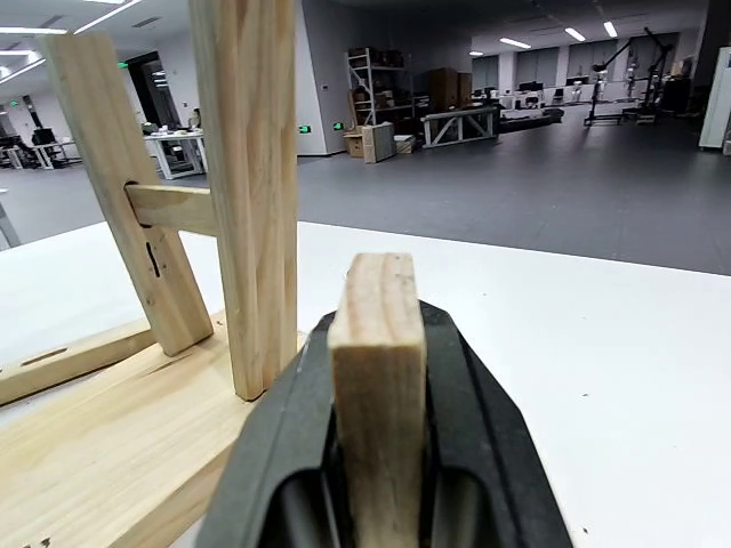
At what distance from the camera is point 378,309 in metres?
0.068

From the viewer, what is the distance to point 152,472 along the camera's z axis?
6.90 inches

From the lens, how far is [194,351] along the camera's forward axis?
0.268 metres

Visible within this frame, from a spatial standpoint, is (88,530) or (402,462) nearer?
(402,462)

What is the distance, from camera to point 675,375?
8.81 inches

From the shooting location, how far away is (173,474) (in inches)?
6.82

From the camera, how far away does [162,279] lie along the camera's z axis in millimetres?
248

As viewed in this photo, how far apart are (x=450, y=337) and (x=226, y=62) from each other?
0.130 m

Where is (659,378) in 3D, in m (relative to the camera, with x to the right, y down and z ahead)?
(0.180, 0.056, 0.224)

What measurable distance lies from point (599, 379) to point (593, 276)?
152mm

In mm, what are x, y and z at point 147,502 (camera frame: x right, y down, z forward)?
(-108, 98, 160)

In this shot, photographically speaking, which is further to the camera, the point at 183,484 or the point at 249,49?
the point at 183,484

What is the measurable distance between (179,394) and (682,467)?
287mm

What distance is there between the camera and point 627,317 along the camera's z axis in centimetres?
28.2

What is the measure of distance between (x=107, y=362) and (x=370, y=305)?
33.0 centimetres

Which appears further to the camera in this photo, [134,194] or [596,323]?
[596,323]

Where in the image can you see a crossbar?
[377, 377]

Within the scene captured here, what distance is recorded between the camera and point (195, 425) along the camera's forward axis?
0.201m
